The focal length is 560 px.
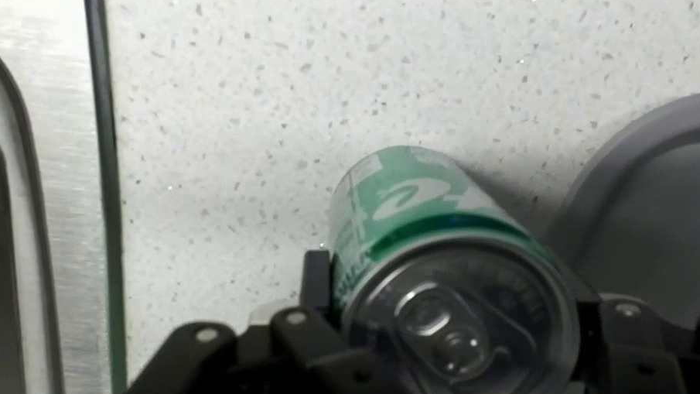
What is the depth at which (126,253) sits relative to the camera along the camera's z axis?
0.773 ft

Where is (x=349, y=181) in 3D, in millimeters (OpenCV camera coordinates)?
(0, -5, 204)

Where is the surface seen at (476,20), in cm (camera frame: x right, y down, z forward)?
(4.6, -6.4, 20.9)

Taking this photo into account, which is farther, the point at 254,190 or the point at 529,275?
the point at 254,190

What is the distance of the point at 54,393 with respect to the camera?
0.25 meters

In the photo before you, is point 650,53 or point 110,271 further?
point 110,271

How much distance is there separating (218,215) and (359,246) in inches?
4.01

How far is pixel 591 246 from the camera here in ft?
0.74

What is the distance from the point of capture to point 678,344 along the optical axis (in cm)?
12.3

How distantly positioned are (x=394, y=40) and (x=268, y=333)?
128 millimetres

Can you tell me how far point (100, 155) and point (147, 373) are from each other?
144 mm

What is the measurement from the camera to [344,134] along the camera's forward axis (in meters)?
0.22

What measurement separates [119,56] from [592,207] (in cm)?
18.5

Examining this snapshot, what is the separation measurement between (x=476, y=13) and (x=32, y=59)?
0.17 metres

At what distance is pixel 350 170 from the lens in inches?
8.56

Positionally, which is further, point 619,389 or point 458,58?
point 458,58

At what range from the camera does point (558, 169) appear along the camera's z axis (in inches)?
8.73

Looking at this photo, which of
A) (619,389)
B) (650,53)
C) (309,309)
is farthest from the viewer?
(650,53)

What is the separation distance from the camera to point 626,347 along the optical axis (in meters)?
0.10

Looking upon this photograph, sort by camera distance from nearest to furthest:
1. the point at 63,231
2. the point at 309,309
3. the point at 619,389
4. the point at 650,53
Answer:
the point at 619,389 < the point at 309,309 < the point at 650,53 < the point at 63,231

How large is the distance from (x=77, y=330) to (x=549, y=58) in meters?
0.22

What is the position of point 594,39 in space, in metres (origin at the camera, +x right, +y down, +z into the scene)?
(0.088, -0.056, 0.210)

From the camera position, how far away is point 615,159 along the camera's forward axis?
0.20 meters
